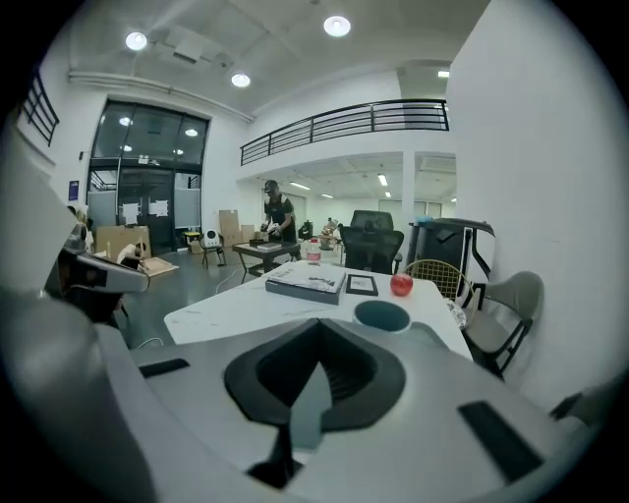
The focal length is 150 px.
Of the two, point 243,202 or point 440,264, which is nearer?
point 440,264

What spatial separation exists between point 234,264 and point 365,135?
3.846 metres

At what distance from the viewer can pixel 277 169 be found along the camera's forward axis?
3849mm

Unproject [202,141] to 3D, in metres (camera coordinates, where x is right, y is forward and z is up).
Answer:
(-3.936, 3.584, 3.612)

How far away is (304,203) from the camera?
6398 millimetres

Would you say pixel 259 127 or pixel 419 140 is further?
pixel 259 127

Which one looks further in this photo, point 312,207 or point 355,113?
point 312,207

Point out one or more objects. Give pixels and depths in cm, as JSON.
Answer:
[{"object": "cup", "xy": [382, 315], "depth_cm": 20.9}]

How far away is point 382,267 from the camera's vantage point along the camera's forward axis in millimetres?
1279

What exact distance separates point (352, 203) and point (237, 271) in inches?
175.41

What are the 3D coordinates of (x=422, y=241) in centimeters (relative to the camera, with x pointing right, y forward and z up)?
(91.4, 116.7, 6.6)

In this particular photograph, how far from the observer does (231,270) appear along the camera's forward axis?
8.455 ft

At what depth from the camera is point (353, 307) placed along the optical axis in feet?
1.332

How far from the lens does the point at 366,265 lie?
52.67 inches

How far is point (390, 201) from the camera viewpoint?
529.7 centimetres

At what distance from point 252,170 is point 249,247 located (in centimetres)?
405.8

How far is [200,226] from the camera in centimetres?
420.0

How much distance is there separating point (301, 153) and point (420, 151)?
2639 mm
